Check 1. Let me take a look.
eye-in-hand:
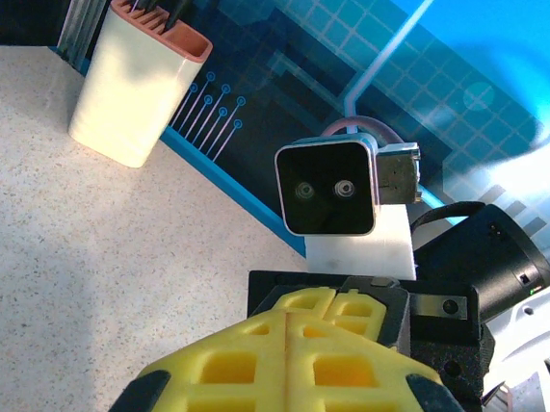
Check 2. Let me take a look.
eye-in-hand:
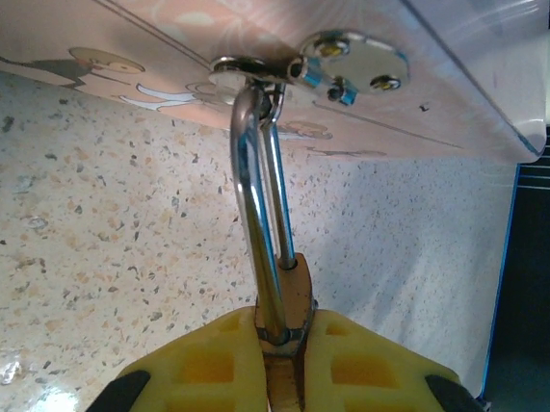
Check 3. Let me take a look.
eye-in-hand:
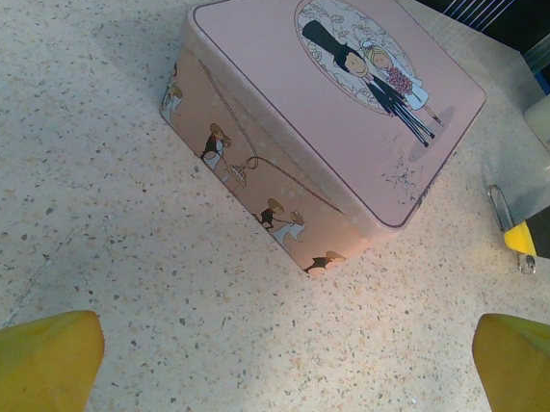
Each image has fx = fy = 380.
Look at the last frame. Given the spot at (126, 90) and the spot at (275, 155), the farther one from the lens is the spot at (126, 90).
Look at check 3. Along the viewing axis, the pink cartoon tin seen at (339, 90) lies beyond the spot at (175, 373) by 4 cm.
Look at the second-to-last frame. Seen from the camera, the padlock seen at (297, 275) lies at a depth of 9 cm.
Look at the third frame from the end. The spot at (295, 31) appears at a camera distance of 61 cm.
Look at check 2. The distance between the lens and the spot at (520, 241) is 63 cm.
